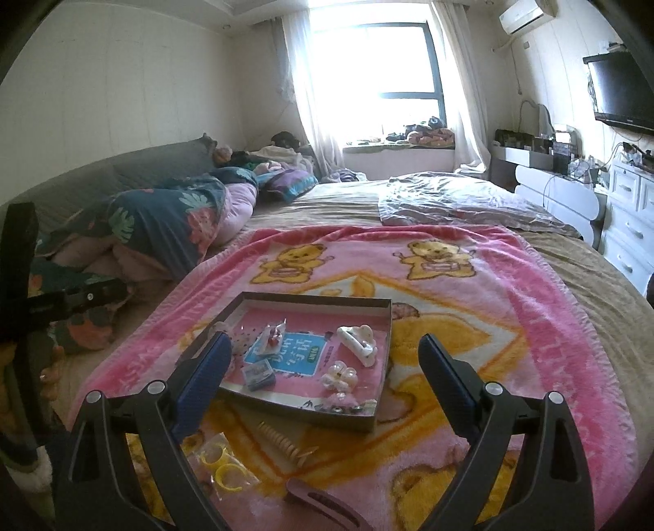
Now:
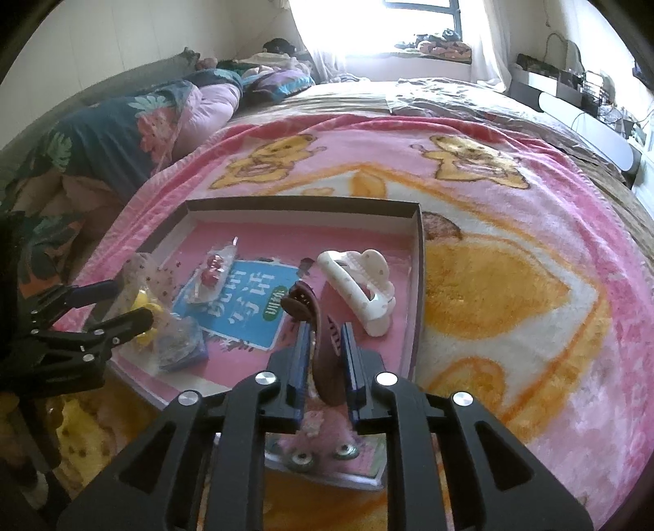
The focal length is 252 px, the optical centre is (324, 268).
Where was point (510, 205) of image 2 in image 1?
[456, 291]
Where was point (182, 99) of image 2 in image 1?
[220, 202]
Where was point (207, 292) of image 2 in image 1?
[270, 349]
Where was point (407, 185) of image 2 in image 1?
[388, 285]
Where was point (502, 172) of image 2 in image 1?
[457, 266]
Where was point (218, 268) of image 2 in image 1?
[278, 336]
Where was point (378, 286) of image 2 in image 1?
[368, 342]
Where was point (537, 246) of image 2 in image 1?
[469, 314]
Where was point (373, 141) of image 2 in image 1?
[367, 251]
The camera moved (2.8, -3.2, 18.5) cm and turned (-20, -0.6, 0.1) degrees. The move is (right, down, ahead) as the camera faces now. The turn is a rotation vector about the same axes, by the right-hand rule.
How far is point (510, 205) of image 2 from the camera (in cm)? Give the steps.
Same point in image 1: (456, 291)
Lens distortion: too large to triangulate
Depth ≈ 24.9 cm
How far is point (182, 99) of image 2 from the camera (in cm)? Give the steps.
Same point in image 1: (220, 202)
Lens distortion: too large to triangulate
Depth ≈ 45.3 cm
